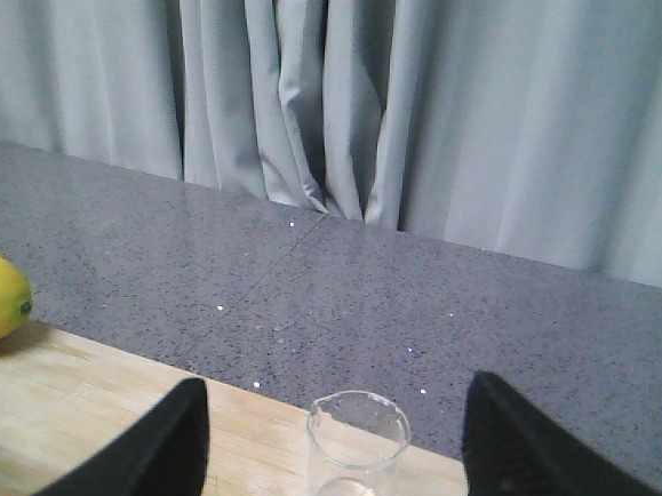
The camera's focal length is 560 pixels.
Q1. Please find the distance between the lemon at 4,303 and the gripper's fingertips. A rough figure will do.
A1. 33 cm away.

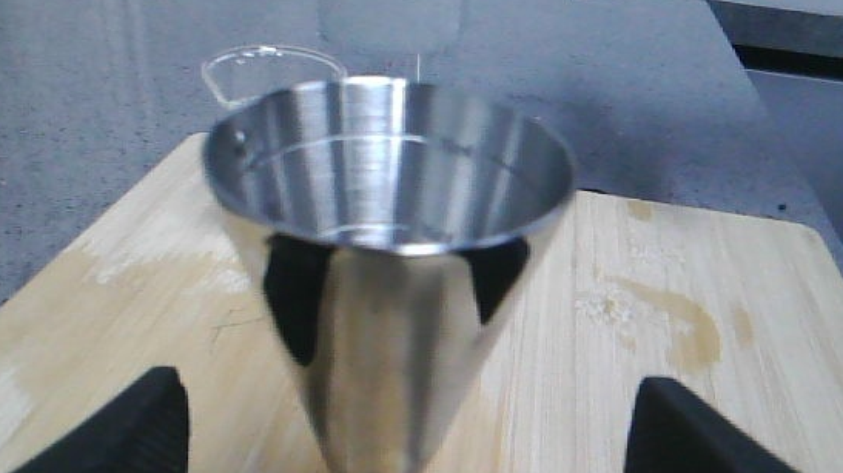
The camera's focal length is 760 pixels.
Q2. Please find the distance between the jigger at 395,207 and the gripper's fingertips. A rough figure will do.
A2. 3 cm away.

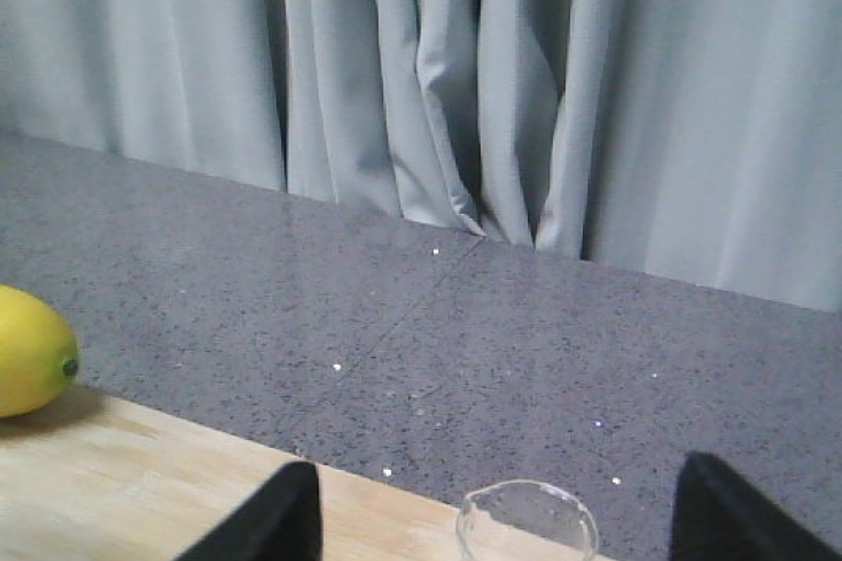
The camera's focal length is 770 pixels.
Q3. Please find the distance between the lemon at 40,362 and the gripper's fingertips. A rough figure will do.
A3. 33 cm away.

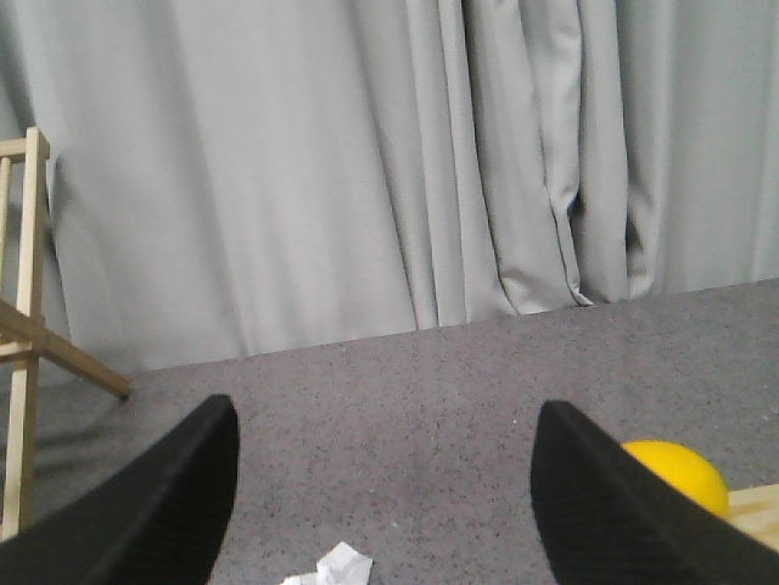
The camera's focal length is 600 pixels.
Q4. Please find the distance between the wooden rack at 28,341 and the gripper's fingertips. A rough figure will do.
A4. 40 cm away.

